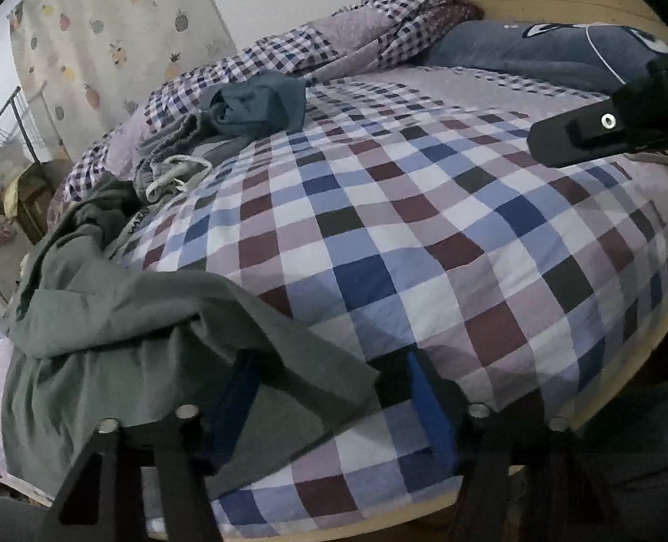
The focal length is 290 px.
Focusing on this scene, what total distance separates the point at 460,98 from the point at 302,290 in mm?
472

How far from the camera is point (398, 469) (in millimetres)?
96

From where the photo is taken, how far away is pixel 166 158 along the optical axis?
367 mm

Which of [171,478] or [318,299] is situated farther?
[318,299]

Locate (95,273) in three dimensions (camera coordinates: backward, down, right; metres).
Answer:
(-0.170, 0.000, -0.190)

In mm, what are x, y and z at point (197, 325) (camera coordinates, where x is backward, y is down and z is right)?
(-124, 25, -64)

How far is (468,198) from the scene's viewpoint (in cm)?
16.1

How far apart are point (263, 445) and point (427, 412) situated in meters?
0.072

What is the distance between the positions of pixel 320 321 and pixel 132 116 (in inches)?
43.22

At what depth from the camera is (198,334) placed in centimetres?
12.4

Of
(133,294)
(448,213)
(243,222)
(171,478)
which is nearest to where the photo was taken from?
(171,478)

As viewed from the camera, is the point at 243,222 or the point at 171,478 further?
the point at 243,222

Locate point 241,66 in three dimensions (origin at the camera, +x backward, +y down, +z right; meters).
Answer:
(-0.706, -0.650, -0.289)

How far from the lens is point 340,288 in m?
0.135

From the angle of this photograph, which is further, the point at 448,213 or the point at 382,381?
the point at 448,213

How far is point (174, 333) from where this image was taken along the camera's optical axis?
0.124 meters

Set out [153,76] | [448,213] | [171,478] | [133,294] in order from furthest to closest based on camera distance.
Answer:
[153,76] → [448,213] → [133,294] → [171,478]

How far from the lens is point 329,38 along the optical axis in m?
0.708

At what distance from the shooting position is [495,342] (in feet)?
0.358

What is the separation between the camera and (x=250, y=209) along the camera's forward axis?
196 mm

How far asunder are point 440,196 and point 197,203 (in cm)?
20.5

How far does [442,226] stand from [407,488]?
13.4 centimetres

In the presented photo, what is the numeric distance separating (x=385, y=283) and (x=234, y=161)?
317 mm
